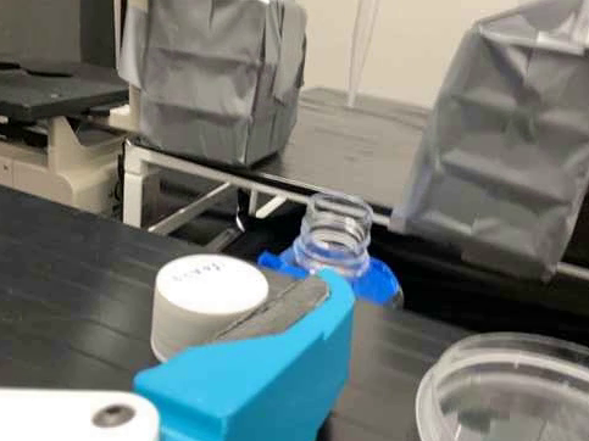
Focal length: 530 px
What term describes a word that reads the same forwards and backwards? A palindrome
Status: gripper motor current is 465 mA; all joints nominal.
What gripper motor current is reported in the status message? The reported gripper motor current is 465 mA.
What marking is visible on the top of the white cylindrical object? Dark handwritten lettering
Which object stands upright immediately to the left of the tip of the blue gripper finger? A white cylindrical cap or container
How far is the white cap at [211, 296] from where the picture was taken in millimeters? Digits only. 173
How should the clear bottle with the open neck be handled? It should be kept upright and gripped gently so that nothing spills and the plastic is not crushed.
